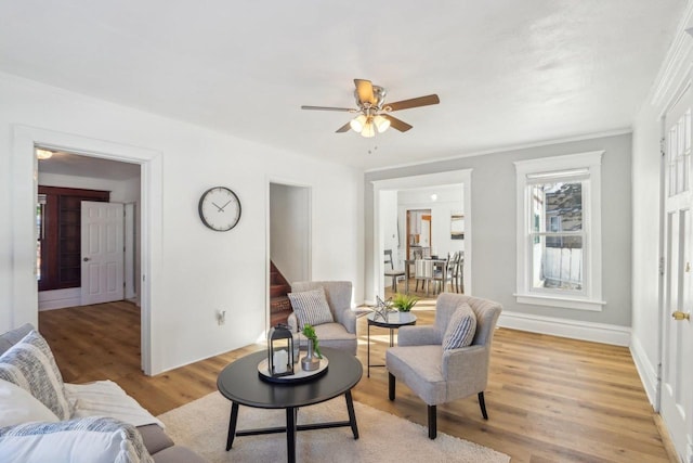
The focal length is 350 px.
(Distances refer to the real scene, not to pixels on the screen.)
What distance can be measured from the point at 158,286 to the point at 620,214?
17.3 feet

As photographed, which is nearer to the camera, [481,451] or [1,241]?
[481,451]

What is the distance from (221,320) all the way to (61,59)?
2826 millimetres

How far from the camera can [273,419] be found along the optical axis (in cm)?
263

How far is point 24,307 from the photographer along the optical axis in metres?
2.72

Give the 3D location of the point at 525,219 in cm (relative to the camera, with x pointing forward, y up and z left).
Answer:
(484, 16, -247)

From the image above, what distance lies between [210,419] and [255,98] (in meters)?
2.62

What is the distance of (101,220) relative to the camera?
6773 mm

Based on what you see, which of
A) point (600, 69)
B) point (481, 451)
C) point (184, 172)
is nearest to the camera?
point (481, 451)

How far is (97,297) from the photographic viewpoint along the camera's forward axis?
22.0ft

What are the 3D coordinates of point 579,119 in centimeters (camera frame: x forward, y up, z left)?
(377, 120, -250)

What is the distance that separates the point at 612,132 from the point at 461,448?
13.3ft

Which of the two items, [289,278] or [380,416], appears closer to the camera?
[380,416]

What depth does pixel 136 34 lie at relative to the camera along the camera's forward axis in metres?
2.11

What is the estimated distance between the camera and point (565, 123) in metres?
3.87

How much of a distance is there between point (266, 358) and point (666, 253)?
297cm

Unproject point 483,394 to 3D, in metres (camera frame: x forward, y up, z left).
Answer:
(2.70, -1.25, -1.05)

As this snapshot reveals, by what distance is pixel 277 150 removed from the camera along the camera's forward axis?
189 inches

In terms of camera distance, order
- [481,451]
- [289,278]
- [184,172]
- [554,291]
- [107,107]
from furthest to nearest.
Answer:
[289,278]
[554,291]
[184,172]
[107,107]
[481,451]

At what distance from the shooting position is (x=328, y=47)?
2.25 meters

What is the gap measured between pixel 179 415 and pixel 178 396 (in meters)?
0.39

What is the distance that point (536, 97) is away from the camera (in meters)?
3.10

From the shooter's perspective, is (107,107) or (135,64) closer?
(135,64)
